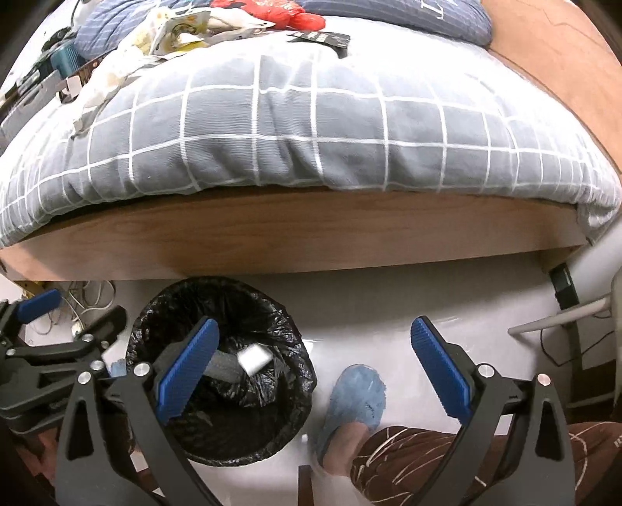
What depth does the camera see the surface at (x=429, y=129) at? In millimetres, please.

145

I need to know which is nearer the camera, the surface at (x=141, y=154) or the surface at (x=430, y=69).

surface at (x=141, y=154)

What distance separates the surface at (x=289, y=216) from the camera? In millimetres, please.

228

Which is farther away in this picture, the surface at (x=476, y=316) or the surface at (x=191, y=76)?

surface at (x=476, y=316)

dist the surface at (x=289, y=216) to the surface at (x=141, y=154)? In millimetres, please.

146

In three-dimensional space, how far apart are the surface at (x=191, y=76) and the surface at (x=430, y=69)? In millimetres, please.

213

